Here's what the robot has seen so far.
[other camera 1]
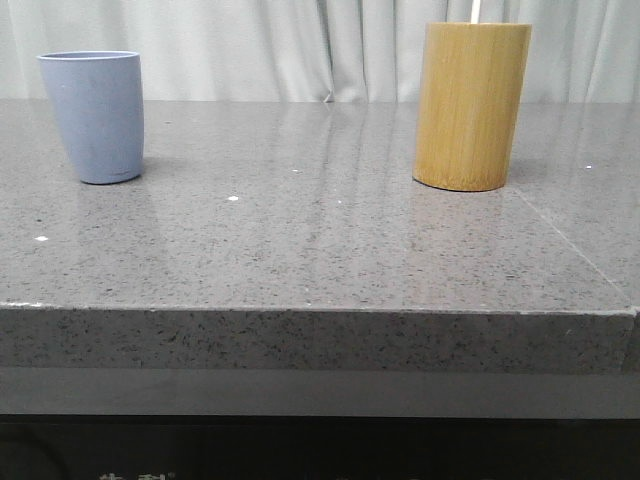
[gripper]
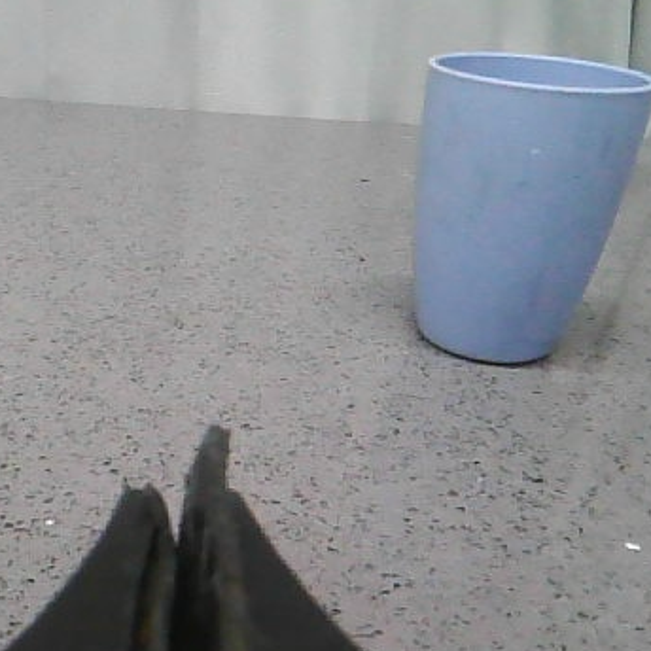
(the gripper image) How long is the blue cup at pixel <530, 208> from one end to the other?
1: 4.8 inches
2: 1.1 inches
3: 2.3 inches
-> 1
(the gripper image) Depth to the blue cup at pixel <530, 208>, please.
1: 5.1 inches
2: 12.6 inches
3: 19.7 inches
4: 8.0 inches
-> 2
